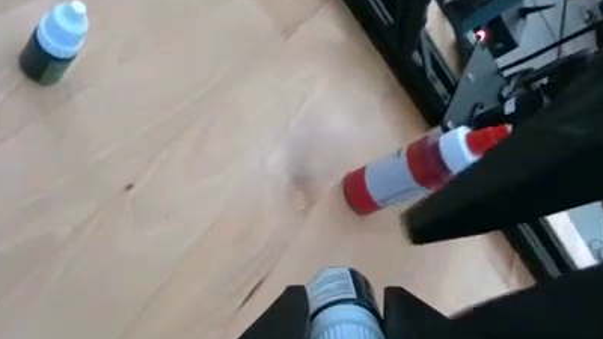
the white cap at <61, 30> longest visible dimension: 2.5 centimeters.
